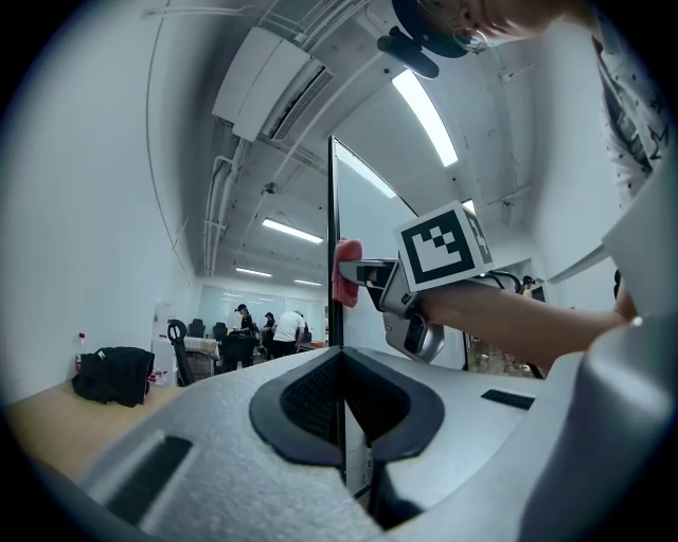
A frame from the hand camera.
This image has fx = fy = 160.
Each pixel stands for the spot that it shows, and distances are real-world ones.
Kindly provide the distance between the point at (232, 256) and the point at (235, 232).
Approximately 1.07 m
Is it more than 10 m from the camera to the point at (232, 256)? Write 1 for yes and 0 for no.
0
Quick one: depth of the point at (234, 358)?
Approximately 1.82 m
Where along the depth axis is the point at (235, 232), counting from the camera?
Approximately 3.95 m
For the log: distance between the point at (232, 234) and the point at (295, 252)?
Approximately 1.96 m
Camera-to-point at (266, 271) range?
Approximately 4.95 m
